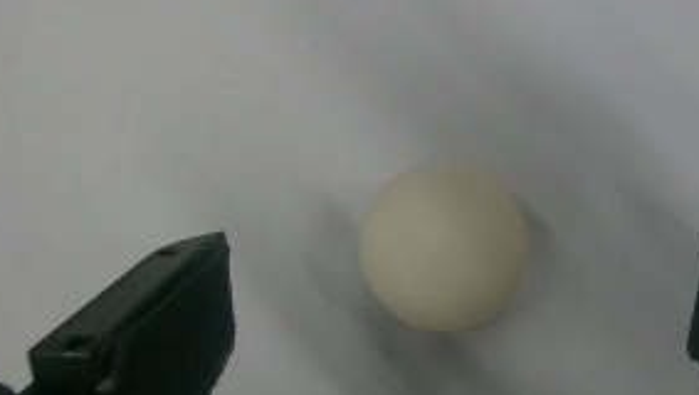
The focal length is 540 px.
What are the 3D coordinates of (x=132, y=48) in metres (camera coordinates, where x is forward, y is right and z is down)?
(0.168, -0.063, -0.044)

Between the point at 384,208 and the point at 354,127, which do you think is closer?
the point at 384,208

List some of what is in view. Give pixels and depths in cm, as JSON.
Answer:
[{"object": "ball", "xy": [445, 248], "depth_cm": 11.5}]

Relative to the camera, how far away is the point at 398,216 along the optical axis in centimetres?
12.2

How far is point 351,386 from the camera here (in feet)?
0.475

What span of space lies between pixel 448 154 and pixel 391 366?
6.2cm

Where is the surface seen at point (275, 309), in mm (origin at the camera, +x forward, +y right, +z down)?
(150, -20, 31)

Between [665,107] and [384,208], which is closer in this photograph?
[384,208]

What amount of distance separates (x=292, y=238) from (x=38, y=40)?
0.315 ft

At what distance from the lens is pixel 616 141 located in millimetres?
152

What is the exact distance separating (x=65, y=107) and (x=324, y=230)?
0.084 metres

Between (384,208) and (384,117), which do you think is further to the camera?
(384,117)

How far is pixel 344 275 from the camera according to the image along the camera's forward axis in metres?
0.151

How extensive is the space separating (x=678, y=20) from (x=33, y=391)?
0.598ft

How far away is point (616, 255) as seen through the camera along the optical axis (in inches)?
5.74

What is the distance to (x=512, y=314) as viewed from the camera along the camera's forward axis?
145mm

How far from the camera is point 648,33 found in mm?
157

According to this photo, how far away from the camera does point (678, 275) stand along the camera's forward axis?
14.3 cm
